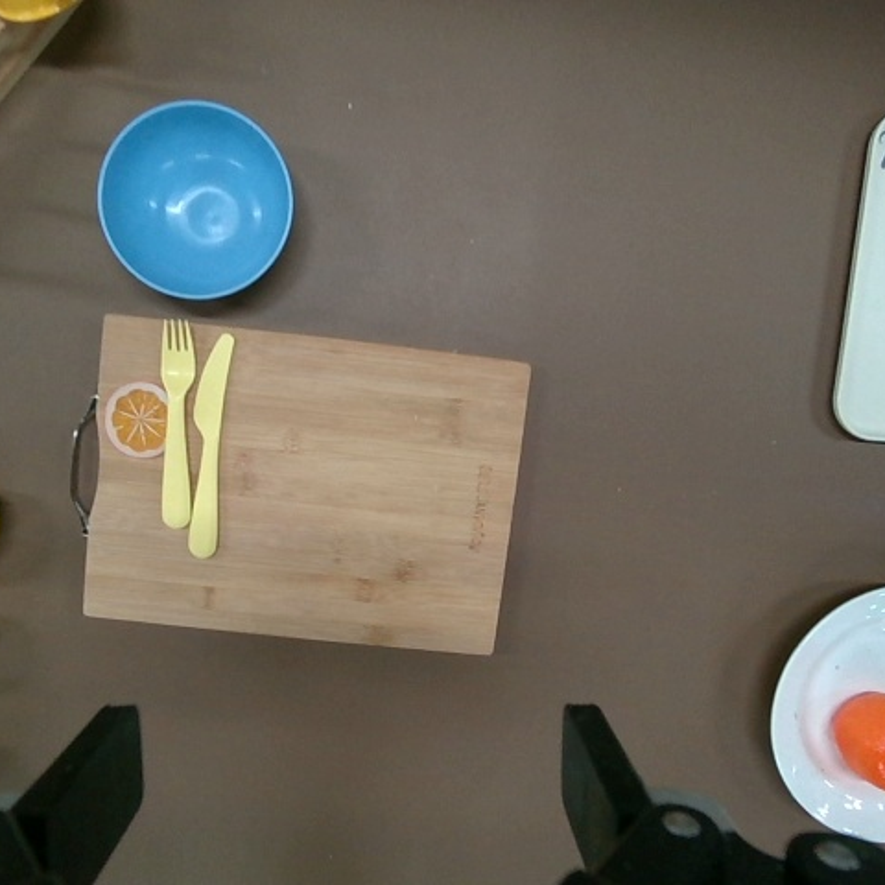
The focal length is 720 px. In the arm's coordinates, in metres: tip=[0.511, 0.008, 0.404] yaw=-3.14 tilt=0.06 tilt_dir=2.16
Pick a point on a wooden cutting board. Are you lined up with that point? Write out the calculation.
Wooden cutting board: pixel (369, 456)
Where the gripper would land: (369, 460)
Offset right in the picture ≈ 0.000 m
Offset up in the picture ≈ 0.003 m
Picture right, in the arm's axes = (cos(yaw), sin(yaw)) = (cos(-3.14), sin(-3.14)) = (-1.000, -0.002)
Picture up, in the arm's axes = (-sin(yaw), cos(yaw)) = (0.002, -1.000)
Move = offset right · picture right + offset up · picture up = 0.000 · (-1.000, -0.002) + 0.003 · (0.002, -1.000) = (0.000, -0.003) m
New position = tip + move = (0.511, 0.008) + (0.000, -0.003) = (0.511, 0.005) m
Length of the move = √(0.000² + (-0.003)²) = 0.003 m
Lined up (within 0.02 m)? 0.003 < 0.02, so yes
